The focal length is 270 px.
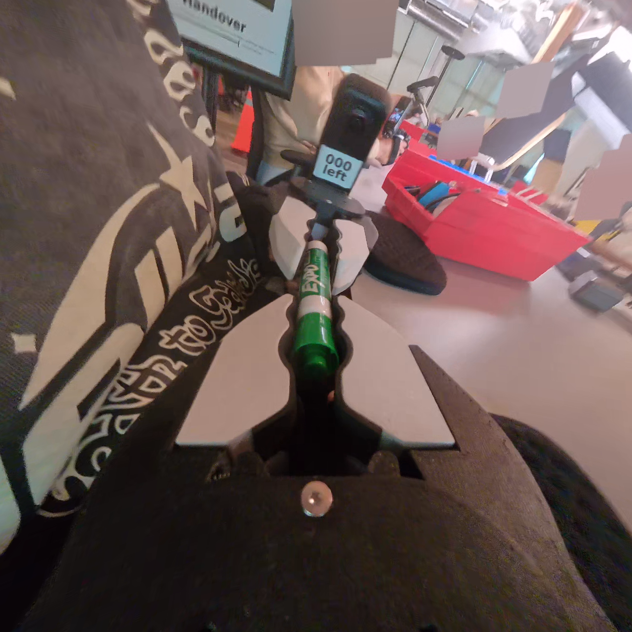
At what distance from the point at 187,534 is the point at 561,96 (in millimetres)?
1436

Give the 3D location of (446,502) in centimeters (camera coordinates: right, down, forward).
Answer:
(2.4, 3.5, 4.9)

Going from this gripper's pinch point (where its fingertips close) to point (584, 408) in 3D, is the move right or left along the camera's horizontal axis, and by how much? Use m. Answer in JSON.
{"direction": "right", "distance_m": 0.260}

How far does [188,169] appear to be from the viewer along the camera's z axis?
17.5 cm

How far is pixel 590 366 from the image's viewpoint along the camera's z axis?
32.9cm

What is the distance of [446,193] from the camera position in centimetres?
43.9

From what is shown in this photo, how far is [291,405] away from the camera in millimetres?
72

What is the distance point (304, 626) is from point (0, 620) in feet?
0.413

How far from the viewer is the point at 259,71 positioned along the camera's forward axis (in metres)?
0.414

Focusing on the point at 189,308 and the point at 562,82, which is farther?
the point at 562,82

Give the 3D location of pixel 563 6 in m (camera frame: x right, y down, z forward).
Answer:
(3.272, -4.085, 3.502)

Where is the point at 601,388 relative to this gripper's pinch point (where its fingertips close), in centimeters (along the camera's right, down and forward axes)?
(32.1, 8.9, 15.4)

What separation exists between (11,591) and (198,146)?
0.824ft

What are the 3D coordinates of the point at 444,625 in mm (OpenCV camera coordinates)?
(18, 43, 37)

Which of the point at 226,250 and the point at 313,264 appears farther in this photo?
the point at 226,250

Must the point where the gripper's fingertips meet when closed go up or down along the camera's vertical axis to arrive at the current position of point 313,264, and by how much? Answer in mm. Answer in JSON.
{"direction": "up", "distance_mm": 22}

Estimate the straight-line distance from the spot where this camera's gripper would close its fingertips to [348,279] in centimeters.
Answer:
3.4

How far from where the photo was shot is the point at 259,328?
10.2cm

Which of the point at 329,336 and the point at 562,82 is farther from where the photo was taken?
the point at 562,82

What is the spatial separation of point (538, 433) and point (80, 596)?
0.240 meters

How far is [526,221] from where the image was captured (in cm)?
39.0

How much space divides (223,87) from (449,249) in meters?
4.483

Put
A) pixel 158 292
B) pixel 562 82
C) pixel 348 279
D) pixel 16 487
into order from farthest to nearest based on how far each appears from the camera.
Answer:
pixel 562 82 > pixel 348 279 > pixel 158 292 > pixel 16 487

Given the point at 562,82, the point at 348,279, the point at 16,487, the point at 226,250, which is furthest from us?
the point at 562,82

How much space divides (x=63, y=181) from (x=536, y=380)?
37.3 cm

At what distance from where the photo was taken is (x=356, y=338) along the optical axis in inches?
3.84

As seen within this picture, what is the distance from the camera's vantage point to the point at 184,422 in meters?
0.067
